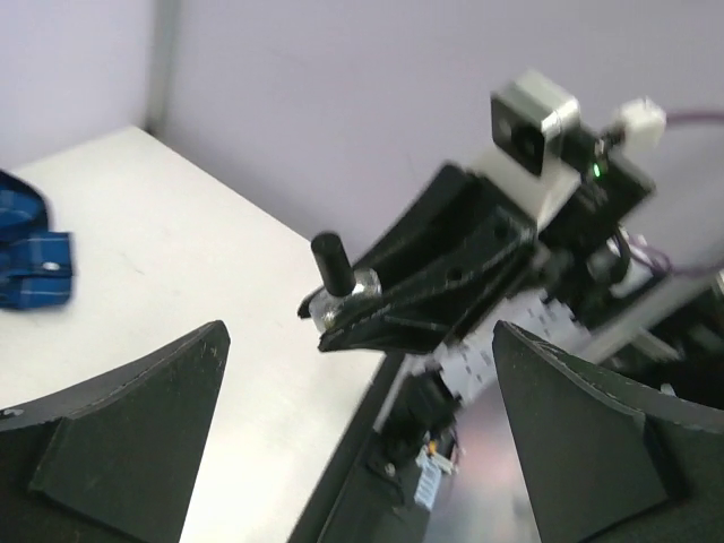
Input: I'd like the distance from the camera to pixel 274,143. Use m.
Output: About 0.885 metres from the camera.
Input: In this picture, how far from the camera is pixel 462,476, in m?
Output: Roughly 0.712 metres.
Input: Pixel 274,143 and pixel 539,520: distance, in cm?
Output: The distance is about 87.2 centimetres.
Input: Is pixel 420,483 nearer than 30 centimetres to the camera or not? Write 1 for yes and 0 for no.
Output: 0
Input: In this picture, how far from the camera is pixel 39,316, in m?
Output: Roughly 0.602 metres from the viewpoint.
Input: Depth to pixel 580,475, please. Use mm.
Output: 90 millimetres, roughly.
